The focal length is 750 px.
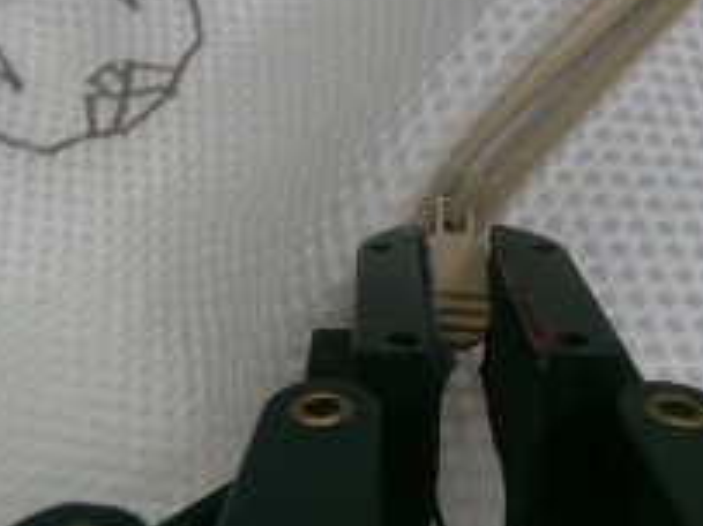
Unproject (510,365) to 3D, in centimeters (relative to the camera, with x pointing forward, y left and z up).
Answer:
(8.5, -1.8, -1.2)

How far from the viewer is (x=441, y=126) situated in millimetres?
121

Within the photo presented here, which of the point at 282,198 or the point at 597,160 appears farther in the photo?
the point at 282,198

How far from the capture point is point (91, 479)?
135 mm

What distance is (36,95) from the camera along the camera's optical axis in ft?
0.60

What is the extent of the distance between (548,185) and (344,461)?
0.237 ft

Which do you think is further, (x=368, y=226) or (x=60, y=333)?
(x=60, y=333)

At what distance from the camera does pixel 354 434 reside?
0.07 metres

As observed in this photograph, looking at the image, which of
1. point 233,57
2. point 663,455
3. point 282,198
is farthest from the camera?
point 233,57

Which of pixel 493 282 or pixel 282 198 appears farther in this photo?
pixel 282 198

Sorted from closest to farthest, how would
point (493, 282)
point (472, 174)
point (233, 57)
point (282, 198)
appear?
point (493, 282), point (472, 174), point (282, 198), point (233, 57)

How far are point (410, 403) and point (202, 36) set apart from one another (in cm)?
13.7

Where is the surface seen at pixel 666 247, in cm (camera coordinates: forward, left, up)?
(11.9, -5.1, 0.3)

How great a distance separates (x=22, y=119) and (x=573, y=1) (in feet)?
0.42

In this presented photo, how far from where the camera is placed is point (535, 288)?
0.09 metres

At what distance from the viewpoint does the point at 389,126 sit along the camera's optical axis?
0.415 ft

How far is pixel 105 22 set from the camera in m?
0.19

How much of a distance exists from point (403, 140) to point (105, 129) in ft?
0.29

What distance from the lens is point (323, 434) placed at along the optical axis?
6.7 centimetres

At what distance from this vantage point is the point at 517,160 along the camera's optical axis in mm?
120

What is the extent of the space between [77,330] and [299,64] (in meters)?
0.08

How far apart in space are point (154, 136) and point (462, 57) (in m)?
0.08

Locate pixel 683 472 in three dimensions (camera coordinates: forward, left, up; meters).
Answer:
(0.060, -0.027, -0.017)
